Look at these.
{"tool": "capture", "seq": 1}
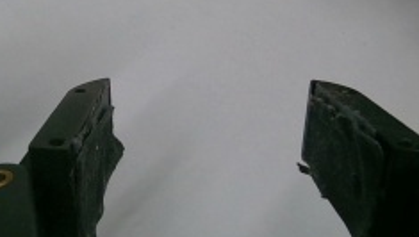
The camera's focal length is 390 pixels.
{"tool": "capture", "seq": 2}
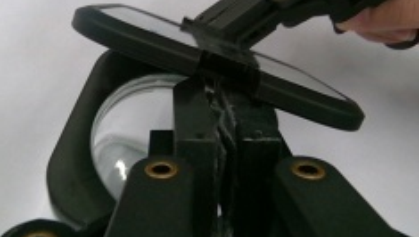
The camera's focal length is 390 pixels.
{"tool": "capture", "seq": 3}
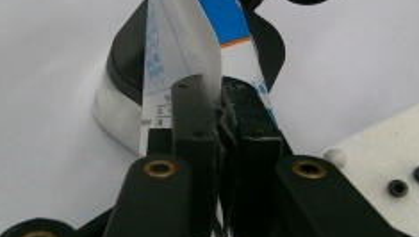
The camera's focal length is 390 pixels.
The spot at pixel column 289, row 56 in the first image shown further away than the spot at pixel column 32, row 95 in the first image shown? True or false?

true

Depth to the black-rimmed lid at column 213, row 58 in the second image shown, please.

around 4.8 inches

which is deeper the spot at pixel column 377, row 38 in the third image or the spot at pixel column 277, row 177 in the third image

the spot at pixel column 377, row 38 in the third image

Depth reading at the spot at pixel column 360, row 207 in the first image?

around 3.3 inches

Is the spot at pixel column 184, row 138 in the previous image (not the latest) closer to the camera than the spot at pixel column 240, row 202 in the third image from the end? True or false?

true

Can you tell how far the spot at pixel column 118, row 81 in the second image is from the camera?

around 5.2 inches

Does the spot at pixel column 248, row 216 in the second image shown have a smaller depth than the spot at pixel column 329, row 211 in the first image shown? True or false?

true

